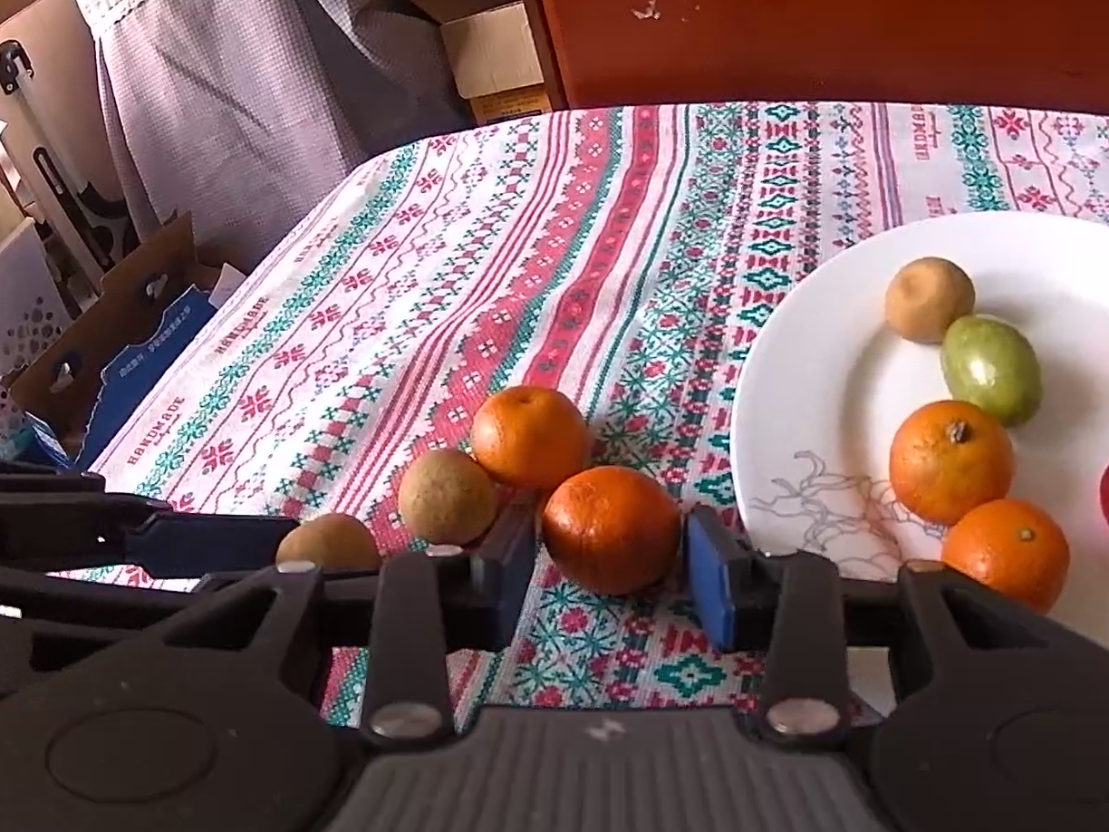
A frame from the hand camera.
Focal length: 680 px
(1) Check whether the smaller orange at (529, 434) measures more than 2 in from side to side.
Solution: no
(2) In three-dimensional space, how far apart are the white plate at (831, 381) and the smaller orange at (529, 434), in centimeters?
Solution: 8.7 cm
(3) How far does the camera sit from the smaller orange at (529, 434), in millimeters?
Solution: 182 mm
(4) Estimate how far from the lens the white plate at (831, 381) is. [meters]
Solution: 0.188 m
